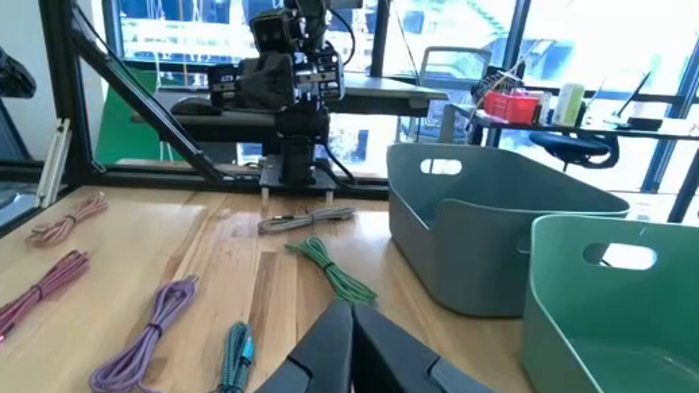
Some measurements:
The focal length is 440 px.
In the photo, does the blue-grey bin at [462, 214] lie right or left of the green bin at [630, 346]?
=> left
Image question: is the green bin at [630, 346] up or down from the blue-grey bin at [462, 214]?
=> down
